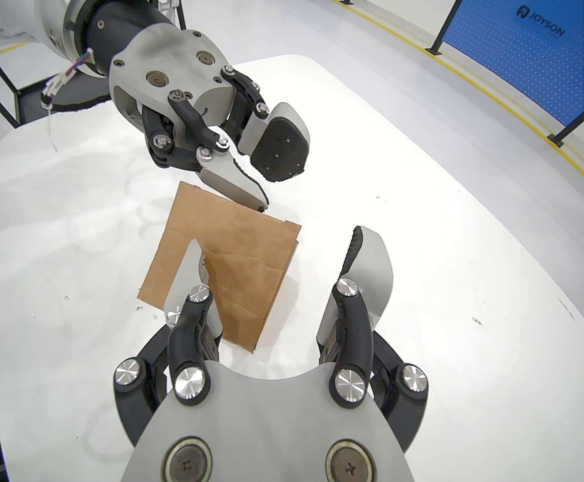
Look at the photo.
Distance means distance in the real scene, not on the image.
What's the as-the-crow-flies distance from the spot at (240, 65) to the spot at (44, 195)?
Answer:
Just about 388 mm.
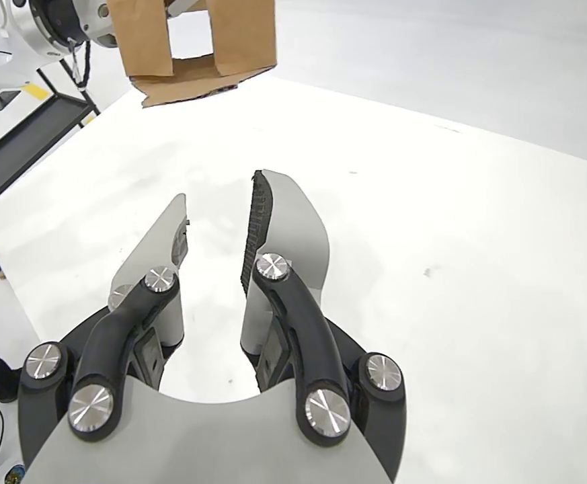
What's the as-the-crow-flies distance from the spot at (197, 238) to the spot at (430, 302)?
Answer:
Just about 292 mm.
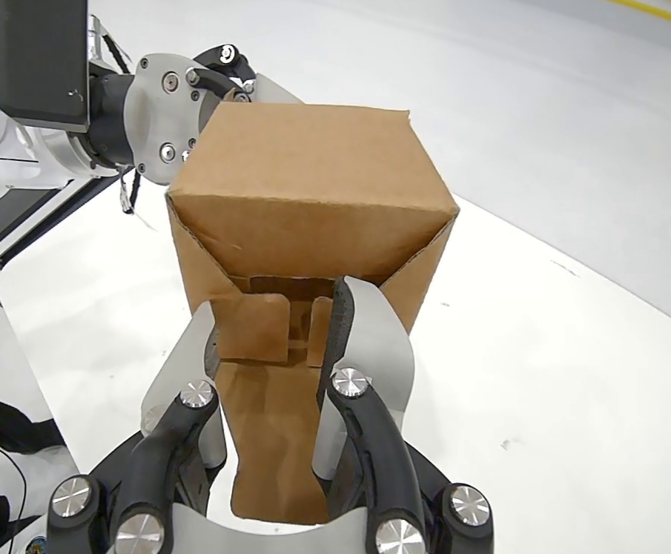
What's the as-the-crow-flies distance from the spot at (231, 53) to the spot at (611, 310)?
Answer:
Just about 466 mm.
